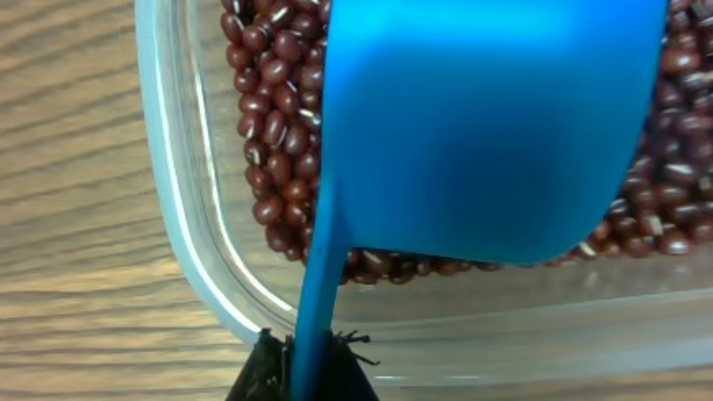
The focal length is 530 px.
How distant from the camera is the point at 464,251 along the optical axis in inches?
3.72

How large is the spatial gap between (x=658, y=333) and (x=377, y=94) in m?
0.14

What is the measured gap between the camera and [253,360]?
0.262ft

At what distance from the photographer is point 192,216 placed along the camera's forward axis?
171 mm

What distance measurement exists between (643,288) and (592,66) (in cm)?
11.2

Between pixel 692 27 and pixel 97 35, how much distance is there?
0.17m

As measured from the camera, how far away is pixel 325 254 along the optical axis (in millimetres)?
84

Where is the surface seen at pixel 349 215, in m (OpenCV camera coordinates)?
(-0.001, 0.002, 0.090)

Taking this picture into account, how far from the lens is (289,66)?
12.2cm

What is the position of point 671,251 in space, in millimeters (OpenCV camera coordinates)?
(73, 12, 130)

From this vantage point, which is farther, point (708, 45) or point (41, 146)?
point (41, 146)

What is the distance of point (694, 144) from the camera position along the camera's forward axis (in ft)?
0.40

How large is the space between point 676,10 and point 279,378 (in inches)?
4.56

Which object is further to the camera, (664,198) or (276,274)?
(276,274)

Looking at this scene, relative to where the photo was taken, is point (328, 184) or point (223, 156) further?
point (223, 156)

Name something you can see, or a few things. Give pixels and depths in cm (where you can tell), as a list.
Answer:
- clear tub (177,175)
- blue plastic scoop (494,76): 8.1 cm

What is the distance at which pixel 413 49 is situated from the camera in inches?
3.20

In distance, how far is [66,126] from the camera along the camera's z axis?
0.18 metres
